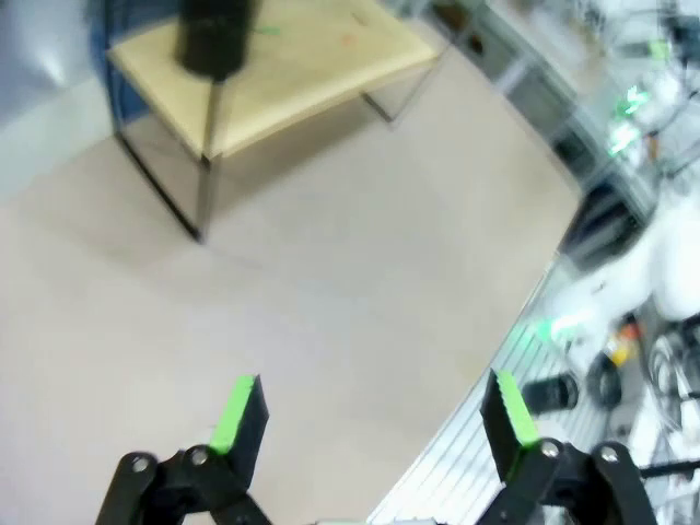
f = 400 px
Say which is more distant from the camera: the spot at pixel 349,186 or the spot at pixel 36,221.
spot at pixel 349,186
how far apart the spot at pixel 337,51 and the spot at pixel 130,478
In m, please.
0.482
Answer this for the image: the spot at pixel 179,265 closer to the camera than the spot at pixel 560,48? Answer yes or no.
Yes
